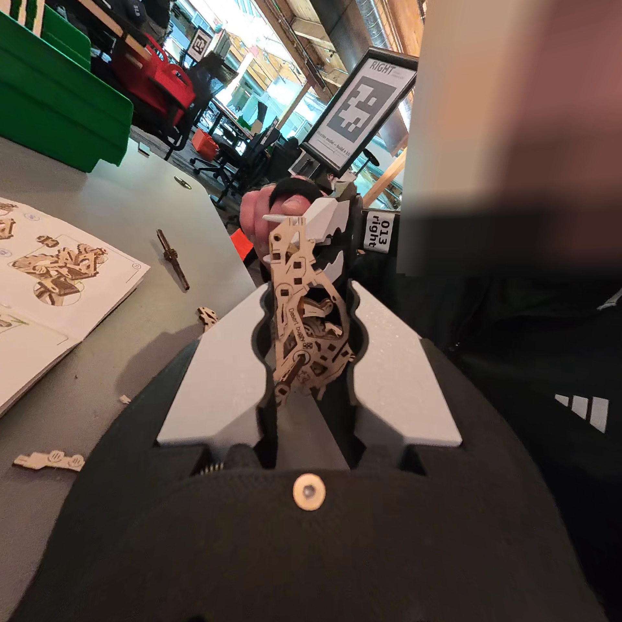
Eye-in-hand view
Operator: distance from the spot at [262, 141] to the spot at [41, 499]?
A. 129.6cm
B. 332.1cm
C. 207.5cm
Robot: B.
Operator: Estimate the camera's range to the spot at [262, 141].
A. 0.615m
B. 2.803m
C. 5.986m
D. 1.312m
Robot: B.
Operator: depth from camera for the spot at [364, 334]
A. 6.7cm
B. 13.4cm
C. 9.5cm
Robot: C.
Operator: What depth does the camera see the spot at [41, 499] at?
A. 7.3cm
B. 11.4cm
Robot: B.
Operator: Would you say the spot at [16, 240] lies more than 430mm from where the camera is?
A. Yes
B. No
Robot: B.
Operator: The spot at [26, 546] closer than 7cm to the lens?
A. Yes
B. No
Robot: B.
